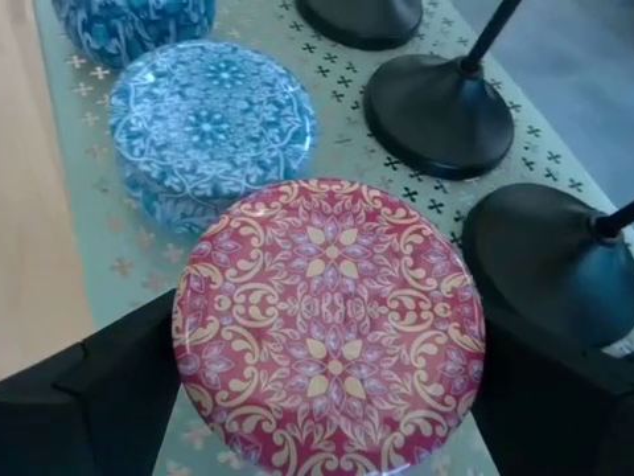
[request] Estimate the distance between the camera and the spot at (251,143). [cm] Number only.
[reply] 12.2
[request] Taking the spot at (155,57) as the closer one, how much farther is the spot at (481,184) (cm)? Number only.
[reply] 6.0
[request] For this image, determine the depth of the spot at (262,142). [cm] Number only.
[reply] 12.3
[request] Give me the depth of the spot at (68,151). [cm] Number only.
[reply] 14.7
